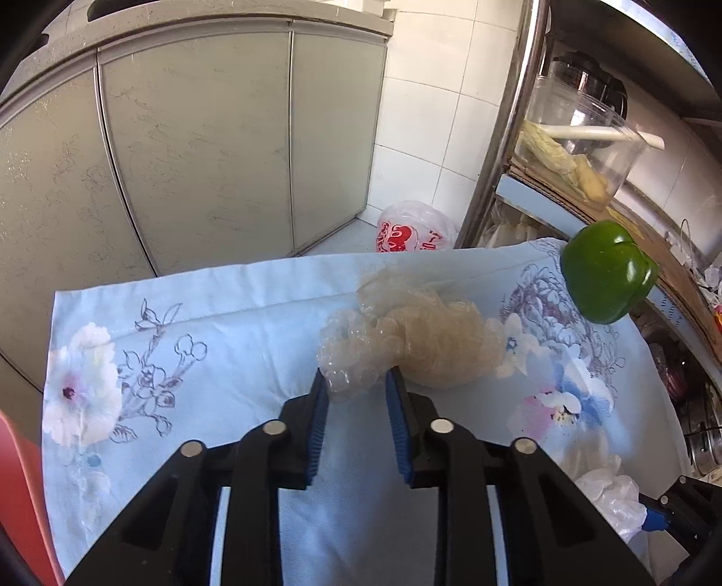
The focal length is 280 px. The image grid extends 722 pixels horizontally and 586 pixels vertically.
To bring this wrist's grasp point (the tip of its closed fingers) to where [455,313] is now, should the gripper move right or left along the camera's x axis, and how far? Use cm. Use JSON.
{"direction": "right", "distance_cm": 4.8}

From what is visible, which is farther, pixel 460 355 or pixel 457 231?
pixel 457 231

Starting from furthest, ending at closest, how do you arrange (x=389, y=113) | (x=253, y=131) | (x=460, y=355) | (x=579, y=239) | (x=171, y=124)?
(x=389, y=113) > (x=253, y=131) > (x=171, y=124) > (x=579, y=239) > (x=460, y=355)

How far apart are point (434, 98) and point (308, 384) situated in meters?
0.841

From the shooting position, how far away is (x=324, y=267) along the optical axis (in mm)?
174

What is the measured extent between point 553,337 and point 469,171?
71.6 centimetres

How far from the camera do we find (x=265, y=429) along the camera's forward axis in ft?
0.246

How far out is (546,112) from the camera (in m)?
0.302

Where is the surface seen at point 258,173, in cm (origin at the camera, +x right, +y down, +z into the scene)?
(-22.6, -30.0, 54.9)

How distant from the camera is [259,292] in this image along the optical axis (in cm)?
15.7

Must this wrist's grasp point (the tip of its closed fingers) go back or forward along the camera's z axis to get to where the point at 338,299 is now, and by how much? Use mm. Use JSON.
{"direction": "forward", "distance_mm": 31}

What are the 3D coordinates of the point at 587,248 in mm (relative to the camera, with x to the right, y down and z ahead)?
(197, -50, 176)

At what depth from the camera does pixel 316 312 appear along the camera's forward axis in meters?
0.156

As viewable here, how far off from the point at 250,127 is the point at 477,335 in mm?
574

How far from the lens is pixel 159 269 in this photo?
0.458 meters

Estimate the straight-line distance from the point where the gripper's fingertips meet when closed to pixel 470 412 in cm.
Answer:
6.5

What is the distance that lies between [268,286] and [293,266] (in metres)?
0.021

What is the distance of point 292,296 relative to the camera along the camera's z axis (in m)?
0.159

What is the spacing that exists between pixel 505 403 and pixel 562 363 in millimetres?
67

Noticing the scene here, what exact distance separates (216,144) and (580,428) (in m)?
0.644

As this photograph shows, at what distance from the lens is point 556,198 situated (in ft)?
0.952

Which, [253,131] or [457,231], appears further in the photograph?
[457,231]

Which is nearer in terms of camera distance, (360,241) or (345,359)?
(345,359)

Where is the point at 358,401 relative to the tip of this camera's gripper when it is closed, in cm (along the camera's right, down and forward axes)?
(0.0, 1.2, 0.1)

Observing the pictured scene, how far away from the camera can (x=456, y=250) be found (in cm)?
20.8

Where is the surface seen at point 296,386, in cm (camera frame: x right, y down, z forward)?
(-3.1, 4.0, 13.3)

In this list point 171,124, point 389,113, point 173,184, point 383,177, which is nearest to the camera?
point 171,124
